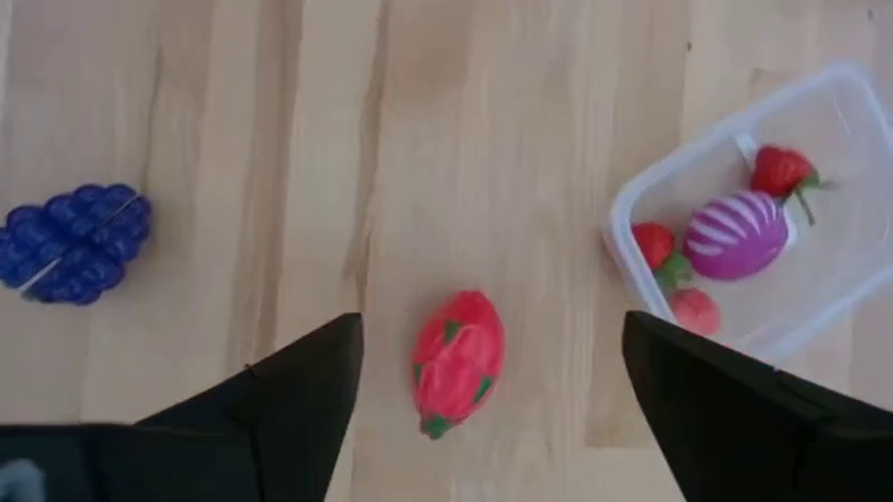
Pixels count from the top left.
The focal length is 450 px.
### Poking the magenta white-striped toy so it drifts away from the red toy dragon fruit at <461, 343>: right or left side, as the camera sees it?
left

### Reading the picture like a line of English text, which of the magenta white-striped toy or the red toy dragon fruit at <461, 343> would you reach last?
the magenta white-striped toy

